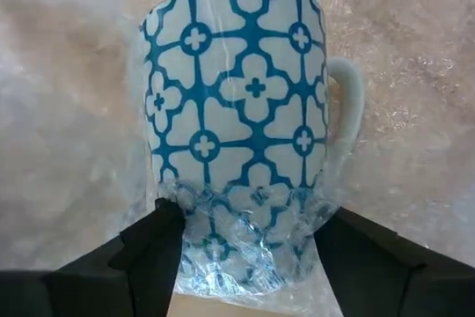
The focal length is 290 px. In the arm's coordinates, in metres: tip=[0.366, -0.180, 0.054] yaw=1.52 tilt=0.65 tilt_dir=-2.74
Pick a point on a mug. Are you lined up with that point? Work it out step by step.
Mug: pixel (238, 69)
Spot straight below the gripper: (248, 211)
Gap right in the image ≈ 0.007 m, ignoring height (the point only appears left of the landing spot because of the viewpoint)
Gap up in the image ≈ 0.038 m
Image right, in the arm's axes = (cos(yaw), sin(yaw)) = (cos(1.52), sin(1.52)) = (0.051, 0.999)
Image up, in the arm's axes = (-sin(yaw), cos(yaw)) = (-0.999, 0.051)
Move = gap right * image right + gap up * image up = 0.007 * (0.051, 0.999) + 0.038 * (-0.999, 0.051) = (-0.038, 0.009) m
Target = tip + move = (0.366, -0.180) + (-0.038, 0.009) = (0.328, -0.171) m
Length of the move = sqrt((-0.038)^2 + 0.009^2) = 0.039 m
Lined up (within 0.02 m)? 0.039 >= 0.02, so no
